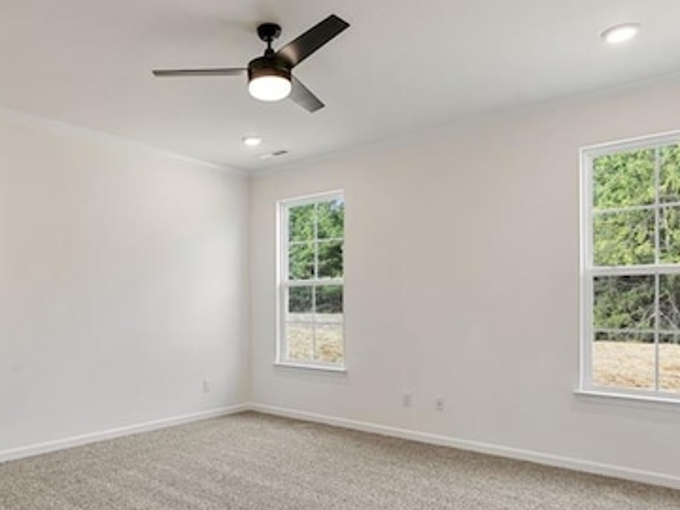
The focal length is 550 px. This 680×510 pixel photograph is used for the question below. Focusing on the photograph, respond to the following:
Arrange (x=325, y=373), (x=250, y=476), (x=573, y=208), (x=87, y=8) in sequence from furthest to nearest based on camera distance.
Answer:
(x=325, y=373) > (x=573, y=208) > (x=250, y=476) > (x=87, y=8)

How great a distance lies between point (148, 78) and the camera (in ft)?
11.7

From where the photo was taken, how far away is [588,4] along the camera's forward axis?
308 centimetres

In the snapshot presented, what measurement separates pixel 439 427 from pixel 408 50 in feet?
9.81

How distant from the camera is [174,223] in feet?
17.4

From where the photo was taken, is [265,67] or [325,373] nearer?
[265,67]

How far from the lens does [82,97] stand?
3808 mm

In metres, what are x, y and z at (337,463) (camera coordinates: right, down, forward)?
(-0.03, 1.56, 4.05)

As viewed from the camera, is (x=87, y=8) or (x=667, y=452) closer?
(x=87, y=8)

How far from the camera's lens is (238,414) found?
5.68 meters

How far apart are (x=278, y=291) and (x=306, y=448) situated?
77.3 inches

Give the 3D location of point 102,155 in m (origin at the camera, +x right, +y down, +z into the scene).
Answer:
(-2.08, -0.86, 4.66)

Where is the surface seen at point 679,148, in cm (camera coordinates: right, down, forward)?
(219, -68, 413)

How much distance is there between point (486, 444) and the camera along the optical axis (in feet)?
14.8

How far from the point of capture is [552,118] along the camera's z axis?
176 inches

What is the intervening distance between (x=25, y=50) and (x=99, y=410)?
2.88 m

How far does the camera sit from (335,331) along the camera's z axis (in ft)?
18.2

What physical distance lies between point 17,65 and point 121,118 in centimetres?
103

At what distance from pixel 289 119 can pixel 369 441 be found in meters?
2.77

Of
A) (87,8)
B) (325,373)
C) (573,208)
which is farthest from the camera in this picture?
(325,373)

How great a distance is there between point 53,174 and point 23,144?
32cm

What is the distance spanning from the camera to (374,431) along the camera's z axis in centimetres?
507
